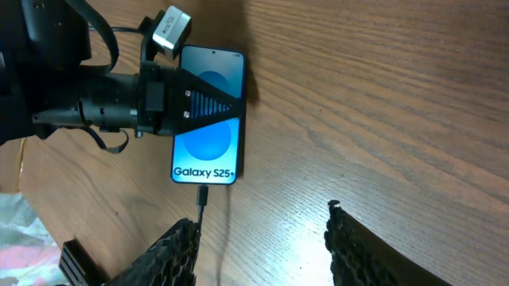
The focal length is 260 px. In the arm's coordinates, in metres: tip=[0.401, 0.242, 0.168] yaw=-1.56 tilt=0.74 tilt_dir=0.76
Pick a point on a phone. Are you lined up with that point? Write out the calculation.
Phone: at (205, 147)
Spot straight below the gripper: (351, 193)
Gap right in the picture: about -0.149 m
Gap up in the picture: about 0.047 m
Picture right, in the arm's axes = (cos(yaw), sin(yaw)) = (cos(-1.56), sin(-1.56)) = (0.011, -1.000)
Picture up, in the arm's axes = (-sin(yaw), cos(yaw)) = (1.000, 0.011)
Move = gap right * picture right + gap up * picture up = -0.149 * (0.011, -1.000) + 0.047 * (1.000, 0.011) = (0.045, 0.150) m
Goal = tip + move = (0.401, 0.242) + (0.045, 0.150) = (0.446, 0.392) m
Length of the move = sqrt(0.045^2 + 0.150^2) = 0.157 m
Lined up (within 0.02 m)? 0.157 >= 0.02, so no
